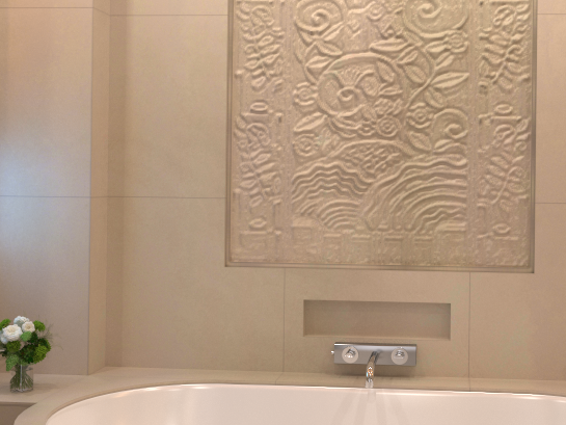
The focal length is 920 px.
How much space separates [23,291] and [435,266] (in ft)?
4.61

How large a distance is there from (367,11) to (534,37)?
22.9 inches

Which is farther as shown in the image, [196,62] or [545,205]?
[196,62]

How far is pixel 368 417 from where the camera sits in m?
3.00

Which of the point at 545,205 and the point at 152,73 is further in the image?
the point at 152,73

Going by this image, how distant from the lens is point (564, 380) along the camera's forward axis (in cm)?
306

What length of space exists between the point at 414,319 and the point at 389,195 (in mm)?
438

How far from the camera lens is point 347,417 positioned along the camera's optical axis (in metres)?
3.01

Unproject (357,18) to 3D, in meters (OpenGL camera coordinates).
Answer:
(0.26, 0.68, -3.17)

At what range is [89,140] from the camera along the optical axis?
318 centimetres

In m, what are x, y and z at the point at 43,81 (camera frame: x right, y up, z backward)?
(-0.81, 0.45, -3.20)

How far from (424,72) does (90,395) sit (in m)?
1.51

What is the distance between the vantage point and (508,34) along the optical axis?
308cm

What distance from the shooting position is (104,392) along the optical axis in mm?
2979

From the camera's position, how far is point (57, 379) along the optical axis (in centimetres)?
314

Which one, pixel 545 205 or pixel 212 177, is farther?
pixel 212 177

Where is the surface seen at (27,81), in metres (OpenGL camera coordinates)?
(-0.86, 0.45, -3.21)

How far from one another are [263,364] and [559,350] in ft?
3.34

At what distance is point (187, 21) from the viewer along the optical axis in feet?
10.7

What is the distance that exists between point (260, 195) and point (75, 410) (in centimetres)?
93

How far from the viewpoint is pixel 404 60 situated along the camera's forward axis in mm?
3148
